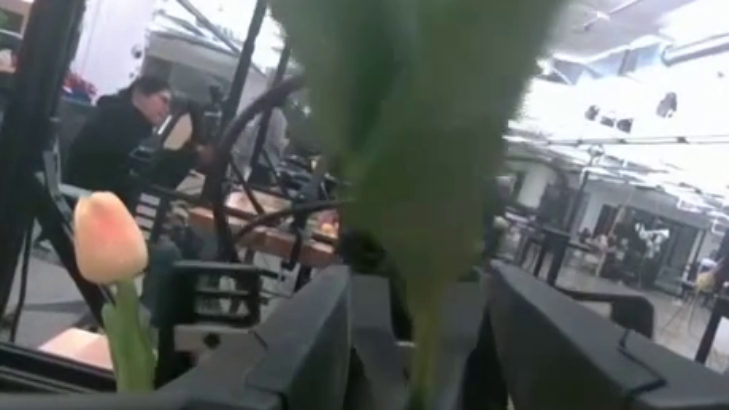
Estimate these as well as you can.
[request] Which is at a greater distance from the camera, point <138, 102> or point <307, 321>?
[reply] Point <138, 102>.
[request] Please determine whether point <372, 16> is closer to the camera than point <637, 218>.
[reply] Yep.
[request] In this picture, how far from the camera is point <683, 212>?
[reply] 4.28 m.
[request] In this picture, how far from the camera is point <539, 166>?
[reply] 4.66 m.
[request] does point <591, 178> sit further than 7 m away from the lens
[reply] Nope.
